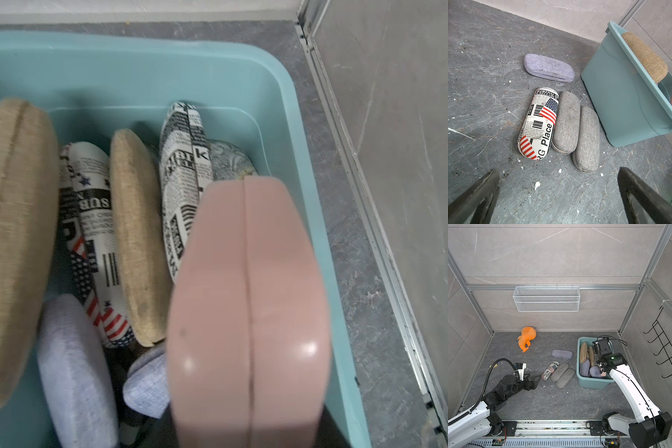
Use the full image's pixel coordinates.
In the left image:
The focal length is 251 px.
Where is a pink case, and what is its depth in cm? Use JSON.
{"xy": [248, 311], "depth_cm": 5.9}
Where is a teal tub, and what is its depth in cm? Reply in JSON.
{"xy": [121, 43], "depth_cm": 17.8}
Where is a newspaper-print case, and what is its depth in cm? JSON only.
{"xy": [185, 182], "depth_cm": 16.3}
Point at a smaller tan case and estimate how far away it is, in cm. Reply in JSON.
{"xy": [136, 241], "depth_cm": 17.5}
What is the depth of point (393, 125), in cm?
38.5
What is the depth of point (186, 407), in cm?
5.7
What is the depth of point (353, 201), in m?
0.391
